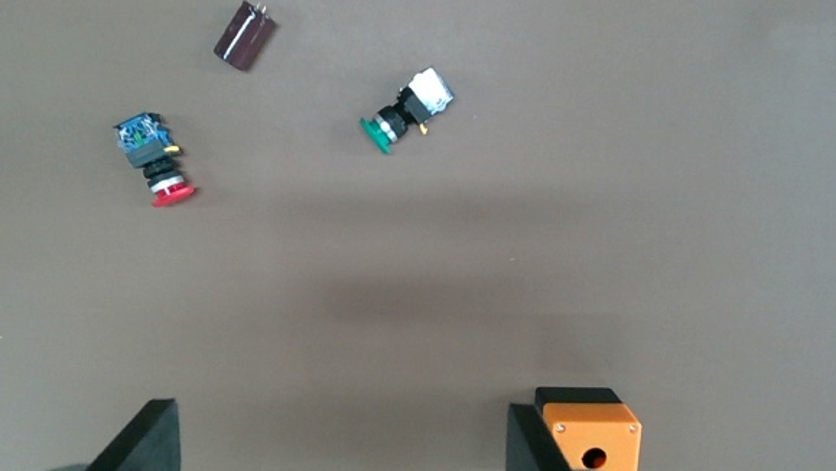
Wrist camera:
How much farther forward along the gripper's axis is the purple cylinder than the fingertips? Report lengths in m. approximately 0.324 meters
